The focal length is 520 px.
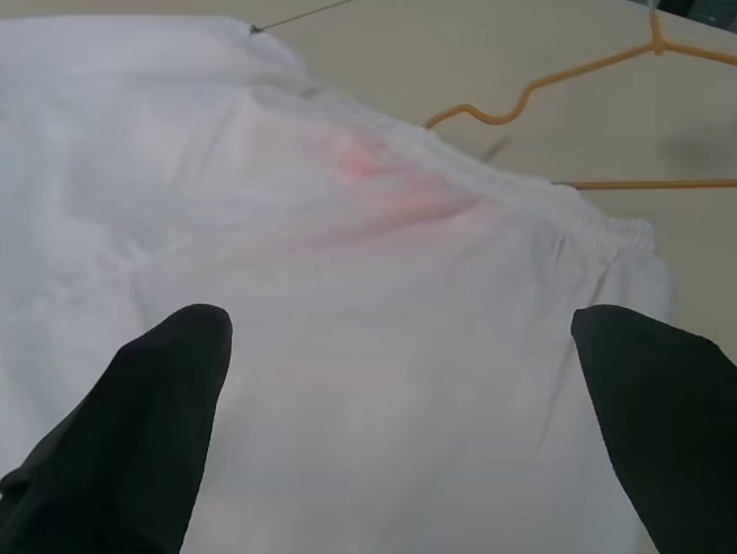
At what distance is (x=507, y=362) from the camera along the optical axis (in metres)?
0.206

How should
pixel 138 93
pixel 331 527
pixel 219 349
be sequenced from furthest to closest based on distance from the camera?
pixel 138 93 → pixel 331 527 → pixel 219 349

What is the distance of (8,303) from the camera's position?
200 mm

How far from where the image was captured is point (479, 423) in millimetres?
189

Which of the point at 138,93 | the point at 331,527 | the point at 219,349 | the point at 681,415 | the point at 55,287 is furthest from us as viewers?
the point at 138,93

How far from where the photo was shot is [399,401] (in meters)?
0.189

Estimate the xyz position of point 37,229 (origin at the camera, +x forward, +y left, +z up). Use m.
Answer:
(0.229, 0.150, 0.021)

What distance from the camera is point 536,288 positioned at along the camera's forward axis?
0.228m

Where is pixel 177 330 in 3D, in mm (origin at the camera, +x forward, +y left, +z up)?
(83, 31, -9)

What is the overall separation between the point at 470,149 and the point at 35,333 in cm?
24.8

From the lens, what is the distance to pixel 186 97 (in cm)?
27.4

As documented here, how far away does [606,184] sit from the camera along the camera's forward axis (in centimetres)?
31.1

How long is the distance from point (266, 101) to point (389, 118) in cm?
6.8

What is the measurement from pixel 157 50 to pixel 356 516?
26.6cm

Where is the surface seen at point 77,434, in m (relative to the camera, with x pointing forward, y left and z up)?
(0.062, 0.036, -0.019)

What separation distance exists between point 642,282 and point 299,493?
173mm

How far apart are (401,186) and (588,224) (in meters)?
0.091

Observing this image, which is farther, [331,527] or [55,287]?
[55,287]

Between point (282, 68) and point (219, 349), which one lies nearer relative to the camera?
point (219, 349)

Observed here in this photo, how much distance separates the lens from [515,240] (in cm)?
24.2

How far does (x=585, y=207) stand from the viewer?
0.249 meters

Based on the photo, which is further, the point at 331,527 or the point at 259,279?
the point at 259,279

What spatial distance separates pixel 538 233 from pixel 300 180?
0.119 m
